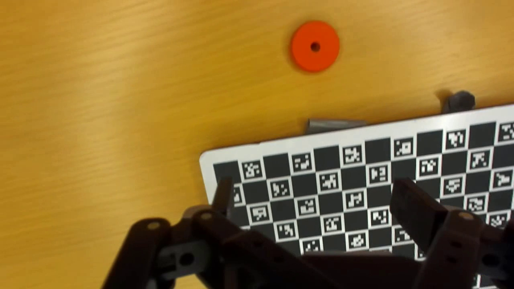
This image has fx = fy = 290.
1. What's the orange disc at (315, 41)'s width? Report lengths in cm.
3.6 cm
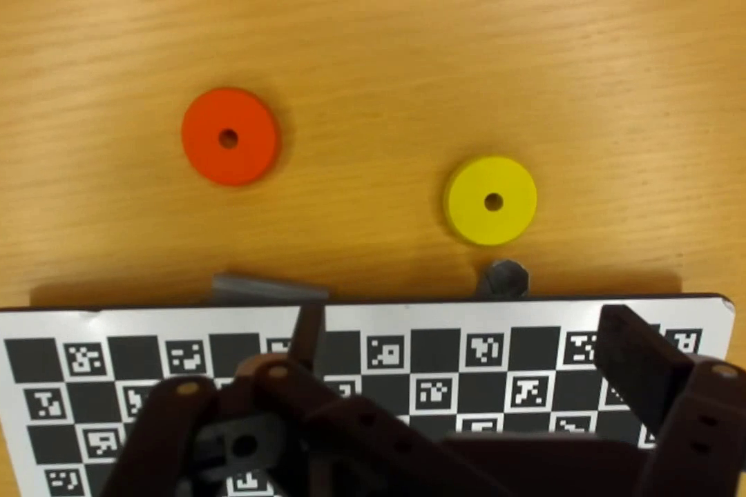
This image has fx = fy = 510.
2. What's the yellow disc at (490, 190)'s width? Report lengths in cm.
3.6 cm
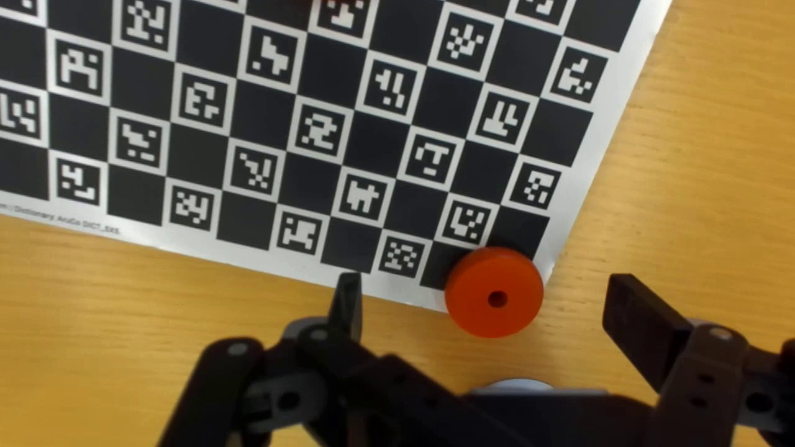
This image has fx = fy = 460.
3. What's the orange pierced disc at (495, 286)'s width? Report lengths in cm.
3.7 cm
